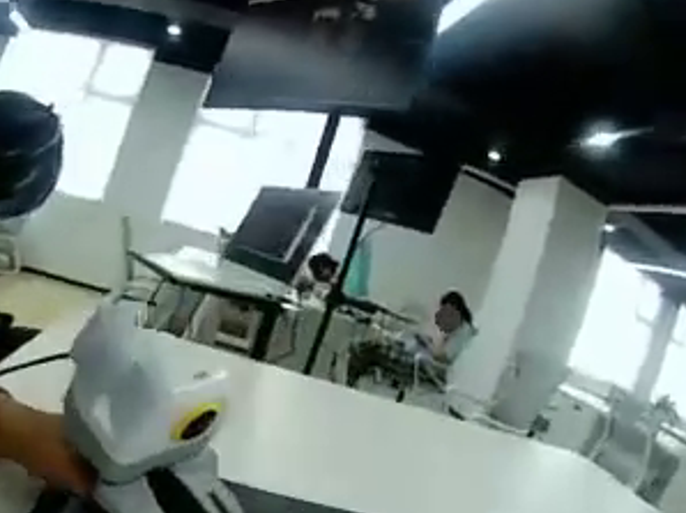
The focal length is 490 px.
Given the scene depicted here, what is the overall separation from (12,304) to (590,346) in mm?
5469

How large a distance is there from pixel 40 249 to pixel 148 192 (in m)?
1.22

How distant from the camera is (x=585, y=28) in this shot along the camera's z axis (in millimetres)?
2574

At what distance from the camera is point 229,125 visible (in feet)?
15.37

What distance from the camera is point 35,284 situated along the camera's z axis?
12.311 feet

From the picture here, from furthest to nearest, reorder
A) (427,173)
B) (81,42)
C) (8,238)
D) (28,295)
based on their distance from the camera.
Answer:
(81,42), (28,295), (8,238), (427,173)

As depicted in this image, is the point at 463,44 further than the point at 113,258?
No

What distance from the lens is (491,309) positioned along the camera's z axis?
462.1 cm

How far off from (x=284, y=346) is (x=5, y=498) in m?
2.09

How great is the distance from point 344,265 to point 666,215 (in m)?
3.93

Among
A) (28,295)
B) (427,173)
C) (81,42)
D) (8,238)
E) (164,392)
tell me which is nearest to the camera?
(164,392)

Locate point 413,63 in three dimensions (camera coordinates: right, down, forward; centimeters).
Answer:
(14.7, -38.3, 90.4)

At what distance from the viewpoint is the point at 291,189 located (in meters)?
1.18

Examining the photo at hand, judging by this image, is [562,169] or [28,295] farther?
[562,169]

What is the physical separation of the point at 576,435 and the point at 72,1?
5451 mm

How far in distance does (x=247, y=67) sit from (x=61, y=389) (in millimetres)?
967

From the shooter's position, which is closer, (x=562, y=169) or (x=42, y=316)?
(x=42, y=316)

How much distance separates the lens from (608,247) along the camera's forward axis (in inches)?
192.34

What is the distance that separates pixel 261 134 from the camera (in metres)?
4.77

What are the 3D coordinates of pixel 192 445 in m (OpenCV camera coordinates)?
(-0.078, 0.099, 0.233)

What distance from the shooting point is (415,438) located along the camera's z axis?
2.368 feet

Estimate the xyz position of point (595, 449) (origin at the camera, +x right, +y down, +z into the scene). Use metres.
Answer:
(1.700, 1.148, 2.701)

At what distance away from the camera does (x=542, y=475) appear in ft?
2.48
